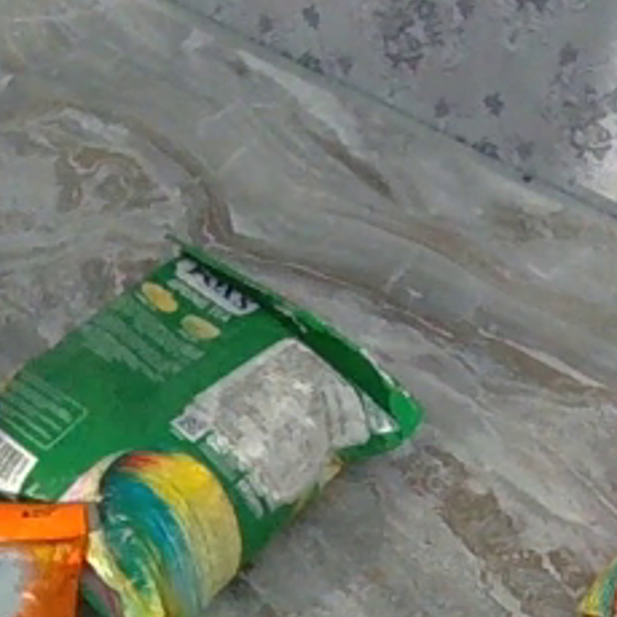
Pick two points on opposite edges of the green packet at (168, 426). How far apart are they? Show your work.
Actual span ≈ 11.6 cm
Endpoints: (75, 327), (273, 536)
Apparent span = sqrt((273 - 75)^2 + (536 - 327)^2) = 288 px
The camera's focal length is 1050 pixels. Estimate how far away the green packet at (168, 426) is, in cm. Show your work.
Distance from the camera = focal length * actual span / apparent span = 1050 * 11.6 / 288 = 42.3 cm
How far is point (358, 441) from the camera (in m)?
0.42
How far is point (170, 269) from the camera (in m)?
0.45
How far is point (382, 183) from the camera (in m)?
0.54
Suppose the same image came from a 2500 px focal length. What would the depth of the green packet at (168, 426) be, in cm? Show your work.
Distance from the camera = focal length * actual span / apparent span = 2500 * 11.6 / 288 = 100.7 cm
